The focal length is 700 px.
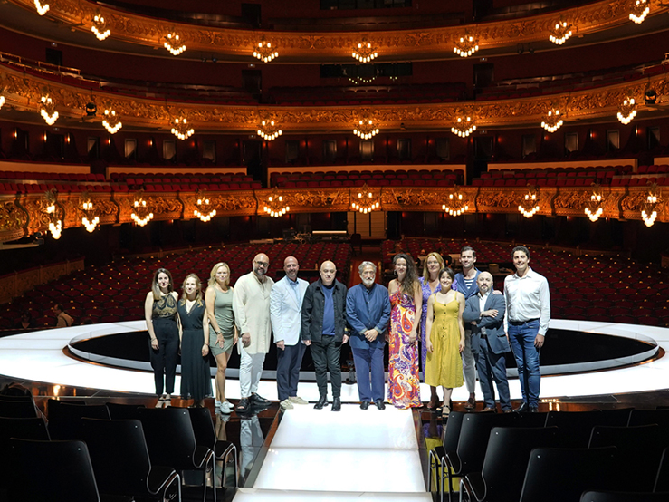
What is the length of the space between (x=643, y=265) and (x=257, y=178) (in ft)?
60.2

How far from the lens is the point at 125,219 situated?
23.9m

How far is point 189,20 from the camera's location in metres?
30.9

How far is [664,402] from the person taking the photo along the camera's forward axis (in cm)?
745

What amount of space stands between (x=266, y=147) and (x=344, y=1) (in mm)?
7905

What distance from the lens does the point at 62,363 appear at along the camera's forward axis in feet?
33.5

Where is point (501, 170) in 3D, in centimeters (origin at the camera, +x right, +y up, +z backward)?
(733, 350, -3018)

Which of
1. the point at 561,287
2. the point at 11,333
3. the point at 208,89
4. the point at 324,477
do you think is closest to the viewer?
the point at 324,477

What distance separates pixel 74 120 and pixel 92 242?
4.82m

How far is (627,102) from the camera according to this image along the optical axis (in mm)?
22533

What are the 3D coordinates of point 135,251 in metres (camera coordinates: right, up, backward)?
(-8.08, -0.01, -28.86)

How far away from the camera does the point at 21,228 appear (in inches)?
629

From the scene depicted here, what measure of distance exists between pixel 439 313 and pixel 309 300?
1.30 m

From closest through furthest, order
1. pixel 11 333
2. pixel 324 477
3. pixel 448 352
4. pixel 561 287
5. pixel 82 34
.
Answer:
1. pixel 324 477
2. pixel 448 352
3. pixel 11 333
4. pixel 561 287
5. pixel 82 34

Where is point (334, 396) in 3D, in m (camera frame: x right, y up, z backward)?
(0.00, -1.46, -7.06)

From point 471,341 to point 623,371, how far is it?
129 inches

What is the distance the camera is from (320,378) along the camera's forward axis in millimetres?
7144

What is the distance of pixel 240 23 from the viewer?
32.1 m

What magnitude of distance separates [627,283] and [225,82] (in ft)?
70.8

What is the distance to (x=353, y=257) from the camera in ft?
87.3

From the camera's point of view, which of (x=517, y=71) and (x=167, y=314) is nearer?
(x=167, y=314)

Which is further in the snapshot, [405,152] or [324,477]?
[405,152]

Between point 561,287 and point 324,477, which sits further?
point 561,287
